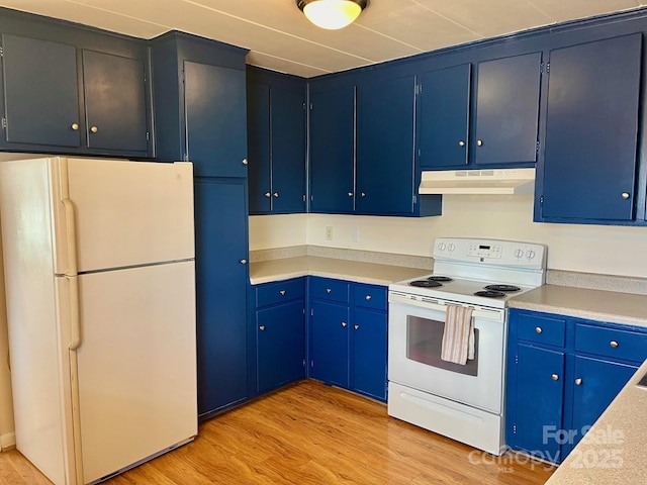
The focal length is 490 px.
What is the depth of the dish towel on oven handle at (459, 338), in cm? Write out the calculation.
Edges: (460, 305), (456, 364)
Real size ≈ 33.2 cm
Size in pixels = sqrt((460 - 456)^2 + (364 - 305)^2) = 59 px
Distance from the camera = focal length * real size / size in pixels = 490 * 33.2 / 59 = 275.7 cm
